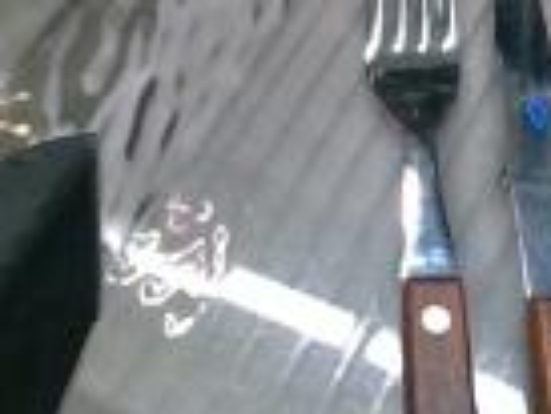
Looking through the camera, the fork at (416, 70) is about 22.5 cm away.
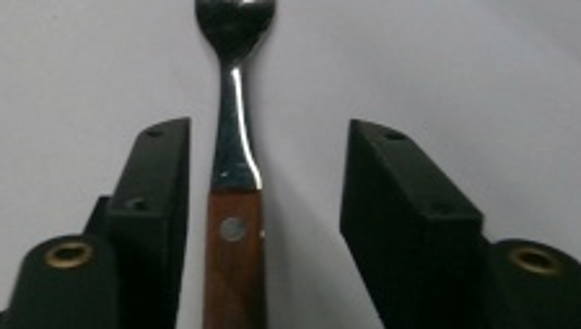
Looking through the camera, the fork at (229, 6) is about 16.3 cm away.
